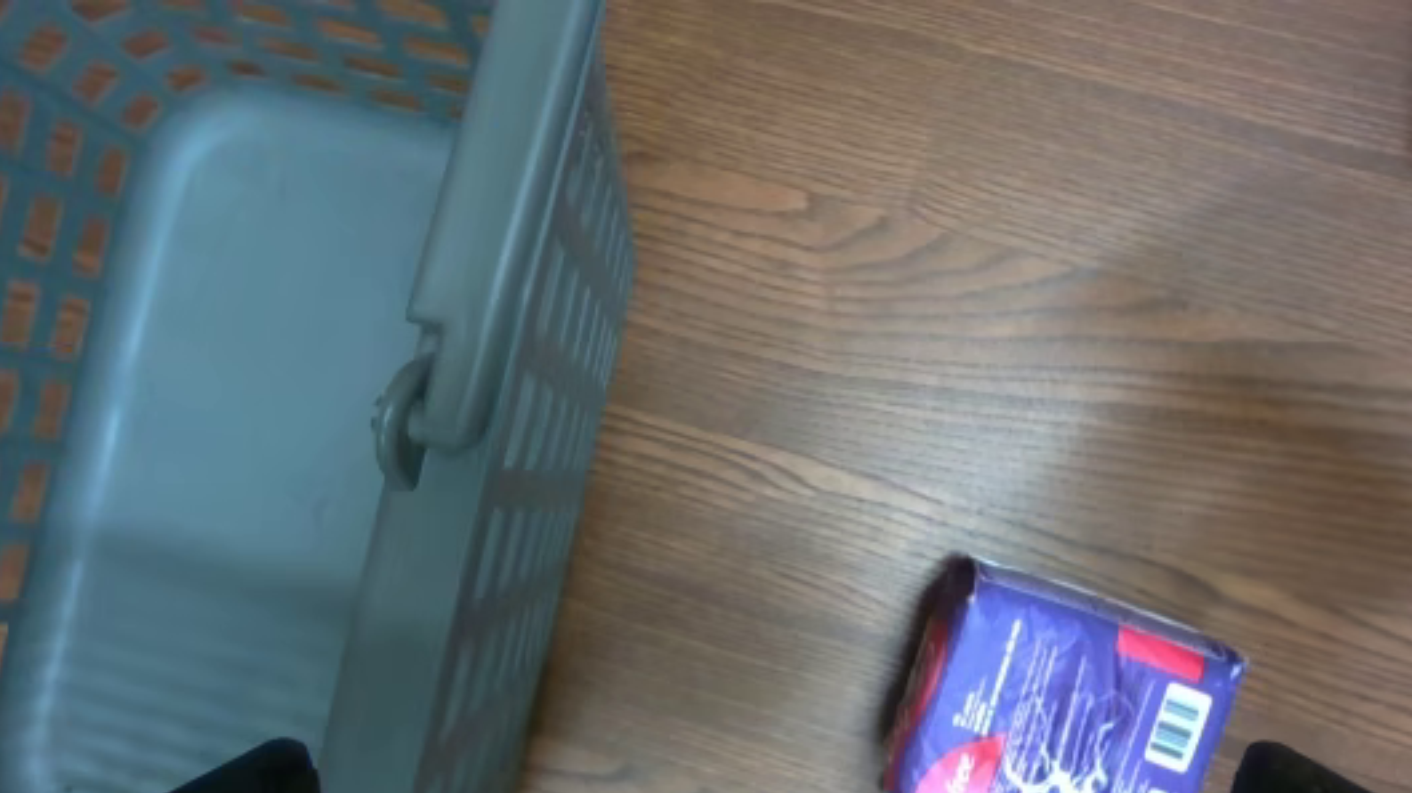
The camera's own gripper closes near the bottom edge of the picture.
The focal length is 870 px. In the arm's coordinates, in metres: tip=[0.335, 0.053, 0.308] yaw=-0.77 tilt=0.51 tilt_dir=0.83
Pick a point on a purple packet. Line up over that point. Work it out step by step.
Purple packet: pixel (1071, 692)
Where the gripper would land: (764, 589)
Gap right in the picture ≈ 0.124 m
Gap up in the picture ≈ -0.036 m
Picture right, in the arm's axes = (cos(yaw), sin(yaw)) = (cos(-0.77), sin(-0.77)) = (0.718, -0.696)
Picture up, in the arm's axes = (-sin(yaw), cos(yaw)) = (0.696, 0.718)
Move = gap right × picture right + gap up × picture up = 0.124 × (0.718, -0.696) + (-0.036) × (0.696, 0.718) = (0.064, -0.112) m
Target = tip + move = (0.335, 0.053) + (0.064, -0.112) = (0.399, -0.059) m
Distance to move = √(0.064² + (-0.112)²) = 0.129 m
Already lined up (within 0.02 m)? 0.129 ≥ 0.02, so no
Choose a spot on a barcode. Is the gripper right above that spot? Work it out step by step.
Barcode: pixel (1186, 708)
Where the gripper would land: (764, 589)
Gap right in the picture ≈ 0.170 m
Gap up in the picture ≈ -0.042 m
Picture right, in the arm's axes = (cos(yaw), sin(yaw)) = (cos(-0.77), sin(-0.77)) = (0.718, -0.696)
Picture up, in the arm's axes = (-sin(yaw), cos(yaw)) = (0.696, 0.718)
Move = gap right × picture right + gap up × picture up = 0.170 × (0.718, -0.696) + (-0.042) × (0.696, 0.718) = (0.093, -0.148) m
Target = tip + move = (0.335, 0.053) + (0.093, -0.148) = (0.428, -0.095) m
Distance to move = √(0.093² + (-0.148)²) = 0.175 m
Lined up (within 0.02 m)? 0.175 ≥ 0.02, so no
